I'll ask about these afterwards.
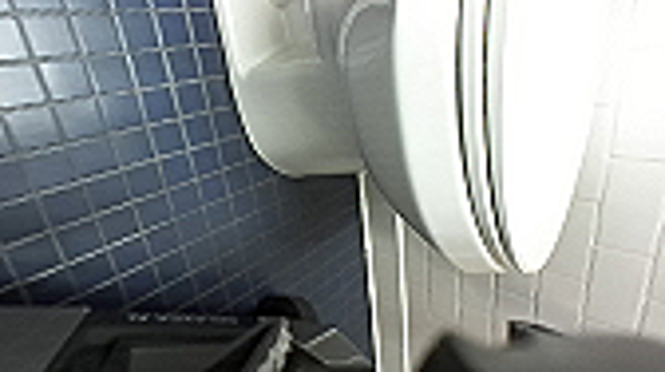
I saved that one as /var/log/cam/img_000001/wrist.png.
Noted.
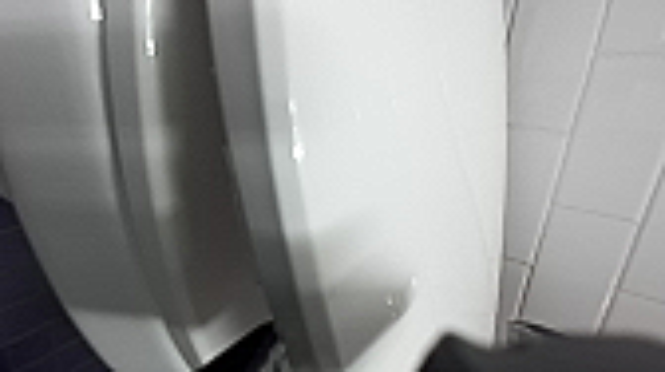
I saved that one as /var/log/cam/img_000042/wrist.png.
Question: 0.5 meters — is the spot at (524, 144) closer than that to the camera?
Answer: yes

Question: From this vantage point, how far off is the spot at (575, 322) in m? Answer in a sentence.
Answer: I'd estimate 0.406 meters.

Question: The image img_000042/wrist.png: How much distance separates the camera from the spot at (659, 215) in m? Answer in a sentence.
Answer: The camera is 0.344 meters from the spot at (659, 215).

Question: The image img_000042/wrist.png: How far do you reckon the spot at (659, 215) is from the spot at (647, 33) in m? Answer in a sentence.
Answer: It's about 0.173 meters.

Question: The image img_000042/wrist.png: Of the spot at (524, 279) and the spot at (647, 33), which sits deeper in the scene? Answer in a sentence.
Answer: The spot at (524, 279) is deeper.

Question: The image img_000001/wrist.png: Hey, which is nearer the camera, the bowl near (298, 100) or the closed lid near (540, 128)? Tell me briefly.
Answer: the closed lid

